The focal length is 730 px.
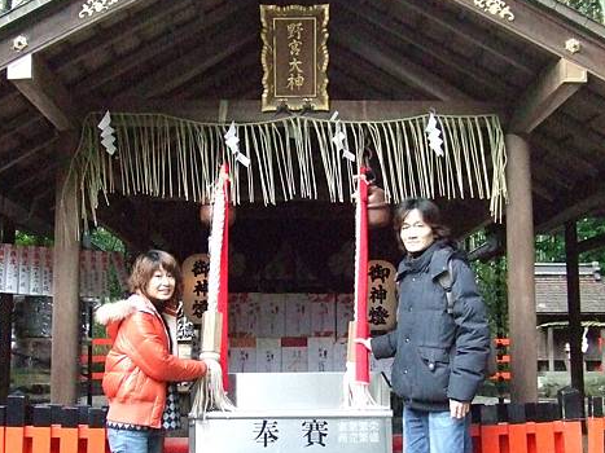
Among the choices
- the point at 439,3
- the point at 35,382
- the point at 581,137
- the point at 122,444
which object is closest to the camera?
the point at 122,444

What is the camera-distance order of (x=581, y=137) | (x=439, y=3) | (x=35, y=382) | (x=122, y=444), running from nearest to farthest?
(x=122, y=444) → (x=439, y=3) → (x=581, y=137) → (x=35, y=382)

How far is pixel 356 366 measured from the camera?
4.54 m

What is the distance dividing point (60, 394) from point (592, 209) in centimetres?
589

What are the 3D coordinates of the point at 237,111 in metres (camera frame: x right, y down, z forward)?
(-0.49, -0.86, 5.56)

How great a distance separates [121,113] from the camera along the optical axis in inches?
217

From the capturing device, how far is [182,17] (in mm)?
5433

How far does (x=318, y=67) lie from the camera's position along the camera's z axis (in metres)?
5.59

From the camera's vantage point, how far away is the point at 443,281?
4.21 metres

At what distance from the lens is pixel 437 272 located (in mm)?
4207

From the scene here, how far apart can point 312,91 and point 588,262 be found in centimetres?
1820

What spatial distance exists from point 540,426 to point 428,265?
1.55 meters

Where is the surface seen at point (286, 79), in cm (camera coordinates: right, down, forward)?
(-12, -111, 560)

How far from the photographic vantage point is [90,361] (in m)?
12.5

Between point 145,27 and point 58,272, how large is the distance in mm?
1872

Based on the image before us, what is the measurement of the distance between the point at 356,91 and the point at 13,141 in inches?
121

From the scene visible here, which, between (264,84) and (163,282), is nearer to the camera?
(163,282)

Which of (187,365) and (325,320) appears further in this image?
(325,320)

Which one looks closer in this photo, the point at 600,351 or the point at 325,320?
the point at 325,320

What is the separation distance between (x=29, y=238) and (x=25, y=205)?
451 inches

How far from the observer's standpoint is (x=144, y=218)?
915 centimetres

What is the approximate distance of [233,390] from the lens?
16.1 ft

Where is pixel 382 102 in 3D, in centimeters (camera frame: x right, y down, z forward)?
(62, -95, 567)
